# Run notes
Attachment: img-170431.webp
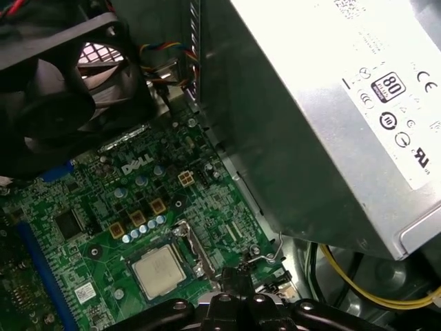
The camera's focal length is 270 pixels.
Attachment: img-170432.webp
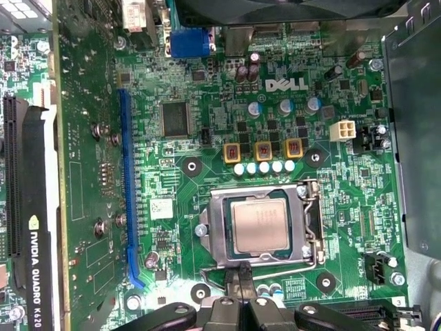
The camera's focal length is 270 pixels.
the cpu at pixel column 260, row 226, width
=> 3.2 cm.
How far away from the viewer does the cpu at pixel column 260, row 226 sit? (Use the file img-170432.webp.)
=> 15.7 cm.
